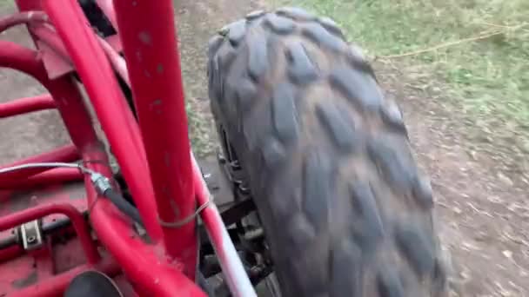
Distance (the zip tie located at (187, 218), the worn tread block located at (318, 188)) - 113 mm
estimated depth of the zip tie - 810 mm
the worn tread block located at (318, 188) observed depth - 800 mm
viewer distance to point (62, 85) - 1070 mm
